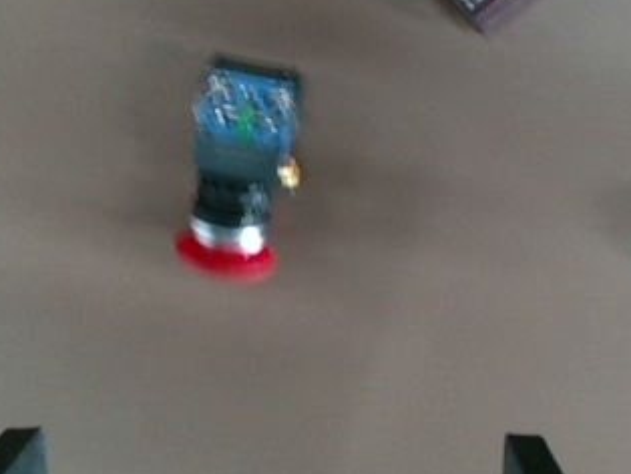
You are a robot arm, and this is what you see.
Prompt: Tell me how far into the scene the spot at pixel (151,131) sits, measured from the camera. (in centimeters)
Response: 30.6 centimetres.

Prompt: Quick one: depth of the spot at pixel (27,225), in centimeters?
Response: 32.4 centimetres.

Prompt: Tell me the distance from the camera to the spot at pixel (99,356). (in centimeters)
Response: 35.0 centimetres.

